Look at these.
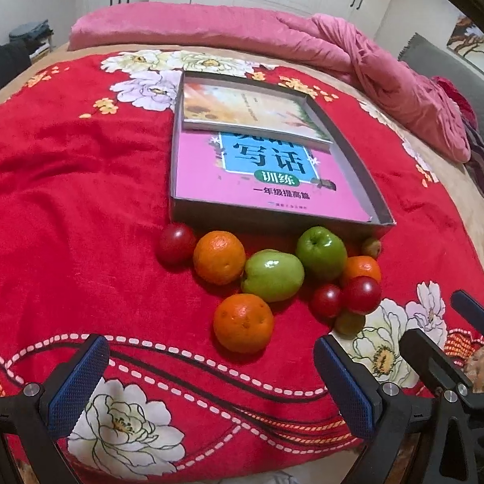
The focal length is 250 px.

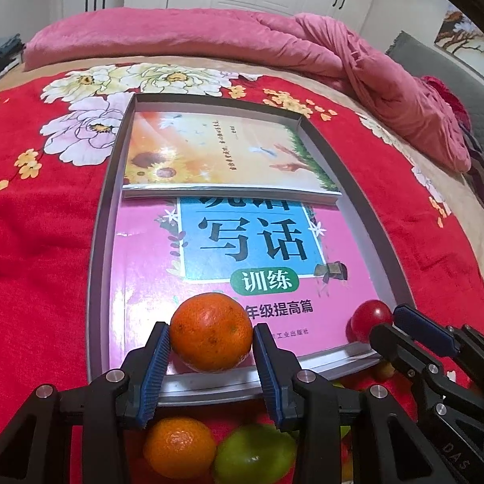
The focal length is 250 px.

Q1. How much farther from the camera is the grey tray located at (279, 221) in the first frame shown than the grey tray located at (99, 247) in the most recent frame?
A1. 5.7 cm.

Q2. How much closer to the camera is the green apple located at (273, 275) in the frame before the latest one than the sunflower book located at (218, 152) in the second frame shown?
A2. 5.1 cm.

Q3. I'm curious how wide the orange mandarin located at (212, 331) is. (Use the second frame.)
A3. Around 3.9 cm.

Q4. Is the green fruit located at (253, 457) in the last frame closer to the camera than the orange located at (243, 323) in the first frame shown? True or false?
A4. True.

